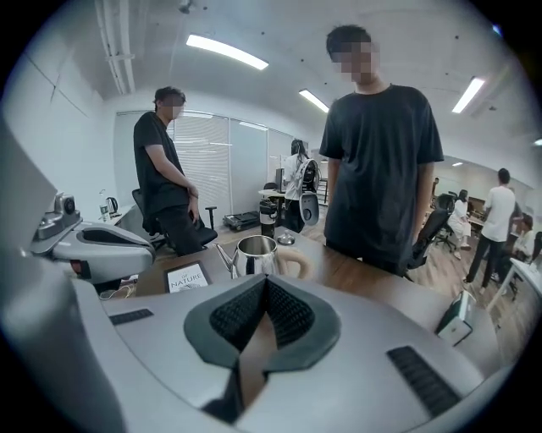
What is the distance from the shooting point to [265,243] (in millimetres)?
345

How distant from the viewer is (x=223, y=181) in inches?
103.85

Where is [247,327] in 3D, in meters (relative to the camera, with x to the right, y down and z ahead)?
(-0.015, 0.084, 0.074)

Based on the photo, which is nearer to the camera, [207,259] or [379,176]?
[379,176]

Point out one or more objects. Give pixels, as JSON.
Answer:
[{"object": "kettle", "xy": [257, 254]}]

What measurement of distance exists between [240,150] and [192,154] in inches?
42.32

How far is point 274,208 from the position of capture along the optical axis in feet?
2.05

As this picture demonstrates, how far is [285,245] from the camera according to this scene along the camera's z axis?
63.3 cm

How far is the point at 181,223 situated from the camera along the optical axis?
736 mm

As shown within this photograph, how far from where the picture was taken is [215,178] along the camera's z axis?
8.250 ft

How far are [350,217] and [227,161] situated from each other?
8.881ft

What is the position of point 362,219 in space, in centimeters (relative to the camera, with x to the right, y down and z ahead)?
(37.7, 2.5, 44.7)

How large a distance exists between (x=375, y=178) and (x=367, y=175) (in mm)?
31

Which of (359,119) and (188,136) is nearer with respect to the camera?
(359,119)

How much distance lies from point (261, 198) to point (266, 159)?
41.38 inches

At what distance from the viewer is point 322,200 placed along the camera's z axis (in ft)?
15.30

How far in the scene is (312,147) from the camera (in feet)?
14.35

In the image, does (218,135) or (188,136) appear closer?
(188,136)
